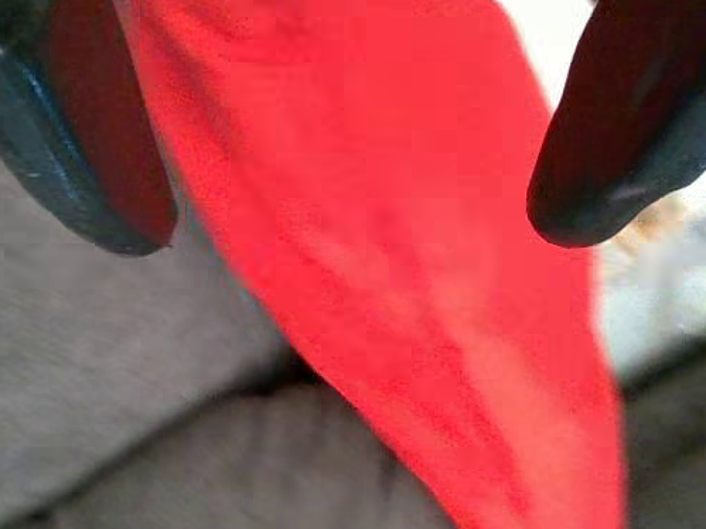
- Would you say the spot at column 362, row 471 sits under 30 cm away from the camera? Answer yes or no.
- yes
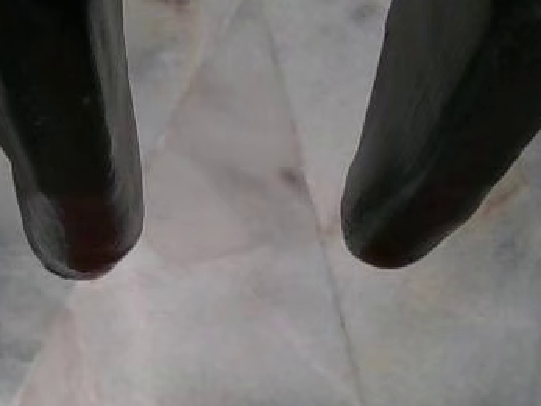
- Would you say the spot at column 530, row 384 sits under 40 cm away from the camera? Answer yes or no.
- no
